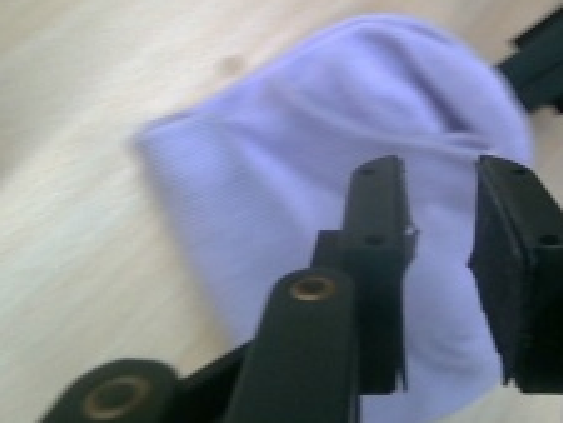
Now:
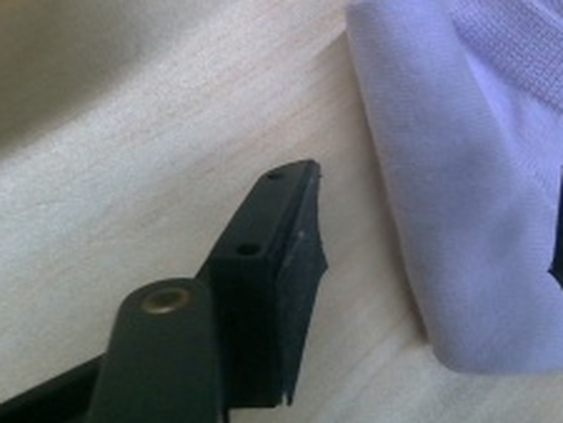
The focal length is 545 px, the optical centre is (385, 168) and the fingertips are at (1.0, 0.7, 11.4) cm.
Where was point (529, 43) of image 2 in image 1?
[315, 141]
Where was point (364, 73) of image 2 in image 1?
[163, 197]
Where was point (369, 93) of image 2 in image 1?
[172, 213]
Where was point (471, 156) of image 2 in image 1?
[269, 257]
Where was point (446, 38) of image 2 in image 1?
[218, 160]
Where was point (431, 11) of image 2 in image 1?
[202, 138]
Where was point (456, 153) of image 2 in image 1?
[252, 258]
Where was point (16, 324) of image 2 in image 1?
out of view
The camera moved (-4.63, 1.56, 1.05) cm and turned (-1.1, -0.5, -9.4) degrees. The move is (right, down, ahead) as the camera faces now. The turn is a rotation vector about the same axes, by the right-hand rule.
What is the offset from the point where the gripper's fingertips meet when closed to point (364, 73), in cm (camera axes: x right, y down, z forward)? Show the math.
Match in image 1: (163, 197)
Lens distortion: small
Corrected for the turn = (163, 197) rotated by (1.1, 0.5, 9.4) degrees = (168, 150)
Parallax in x = 168 - 364 = -196 px
Pixels from centre = 168 - 385 = -217 px
Depth = (focal length * move right - pixels from centre * move ahead) / parallax = (545 * (-4.63) - (-217) * 1.05) / (-196) = (-2523.35 - (-227.85)) / (-196) = -2295.5 / (-196) = 11.7 cm
Right of the camera = (x - centre x) * depth / focal length = (364 - 385) * 11.7 / 545 = -0.5 cm
Down from the camera = (y - centre y) * depth / focal length = (73 - 168) * 11.7 / 545 = -2.0 cm
Offset = (right, down, depth) - fingertips = (-0.5, -2.0, 11.7) - (1.0, 0.7, 11.4) = (-1.5, -2.7, 0.3) cm
Is that point where the fingertips would close? no
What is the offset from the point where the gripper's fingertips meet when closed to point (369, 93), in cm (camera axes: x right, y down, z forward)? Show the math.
Match in image 1: (172, 213)
Lens distortion: small
Corrected for the turn = (172, 213) rotated by (1.1, 0.5, 9.4) degrees = (174, 168)
Parallax in x = 174 - 369 = -195 px
Pixels from centre = 174 - 385 = -211 px
Depth = (focal length * move right - pixels from centre * move ahead) / parallax = (545 * (-4.63) - (-211) * 1.05) / (-195) = (-2523.35 - (-221.55)) / (-195) = -2301.8 / (-195) = 11.8 cm
Right of the camera = (x - centre x) * depth / focal length = (369 - 385) * 11.8 / 545 = -0.3 cm
Down from the camera = (y - centre y) * depth / focal length = (93 - 168) * 11.8 / 545 = -1.6 cm
Offset = (right, down, depth) - fingertips = (-0.3, -1.6, 11.8) - (1.0, 0.7, 11.4) = (-1.3, -2.3, 0.4) cm
Is that point where the fingertips would close? no
